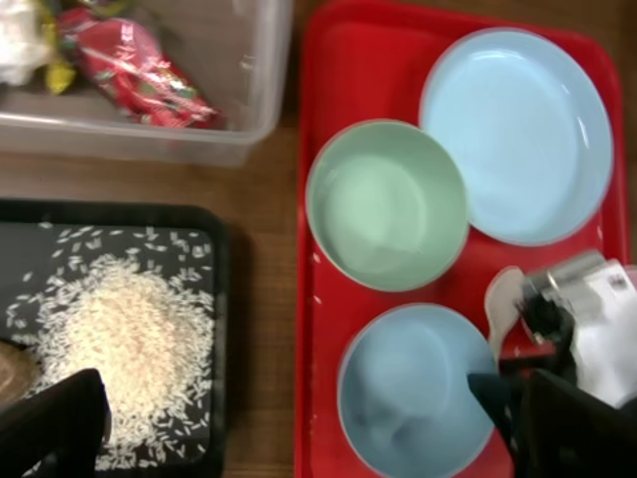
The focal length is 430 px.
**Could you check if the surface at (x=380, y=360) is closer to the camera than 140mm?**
No

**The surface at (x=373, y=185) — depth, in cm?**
About 34.5cm

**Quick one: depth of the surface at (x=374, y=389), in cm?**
About 32.7cm

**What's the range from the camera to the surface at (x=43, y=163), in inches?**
About 11.7in

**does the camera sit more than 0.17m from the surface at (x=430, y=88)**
Yes

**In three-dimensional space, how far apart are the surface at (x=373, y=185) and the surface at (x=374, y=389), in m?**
About 0.159m

